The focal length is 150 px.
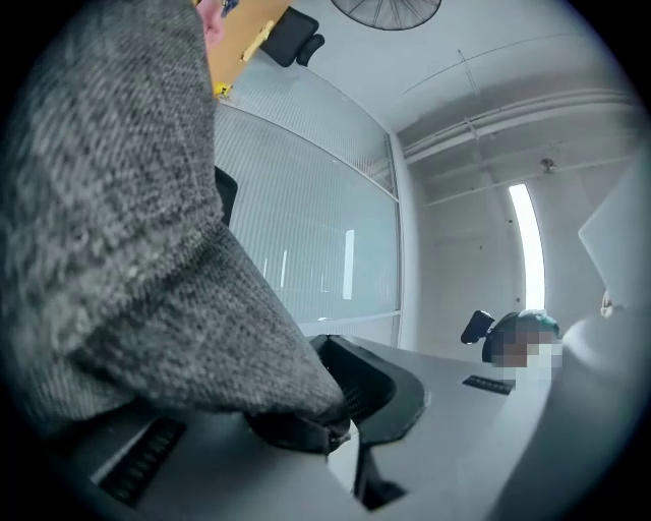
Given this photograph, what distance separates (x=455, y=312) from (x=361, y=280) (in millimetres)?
1823

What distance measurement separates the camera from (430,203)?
79.84 inches

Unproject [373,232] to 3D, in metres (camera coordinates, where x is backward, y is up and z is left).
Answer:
(-1.181, 0.213, -0.373)

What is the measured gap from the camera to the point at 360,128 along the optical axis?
1.259 metres

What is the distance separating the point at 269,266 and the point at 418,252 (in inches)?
66.19

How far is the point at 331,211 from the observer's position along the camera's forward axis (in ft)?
3.050

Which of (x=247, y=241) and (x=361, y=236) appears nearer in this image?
(x=247, y=241)

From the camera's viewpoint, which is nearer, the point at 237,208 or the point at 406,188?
the point at 237,208

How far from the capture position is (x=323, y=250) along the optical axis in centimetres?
87.5

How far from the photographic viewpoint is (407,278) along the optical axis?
1.419 meters

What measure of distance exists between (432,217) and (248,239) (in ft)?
8.723

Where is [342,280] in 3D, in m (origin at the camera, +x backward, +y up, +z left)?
(-0.938, -0.130, -0.095)

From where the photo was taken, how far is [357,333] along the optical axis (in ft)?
3.184

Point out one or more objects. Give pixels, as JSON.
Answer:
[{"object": "grey bag", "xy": [133, 254]}]

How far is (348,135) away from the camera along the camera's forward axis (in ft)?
3.672

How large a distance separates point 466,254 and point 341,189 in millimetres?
2077

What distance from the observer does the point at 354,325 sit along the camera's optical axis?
3.136ft

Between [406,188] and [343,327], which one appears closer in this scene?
[343,327]
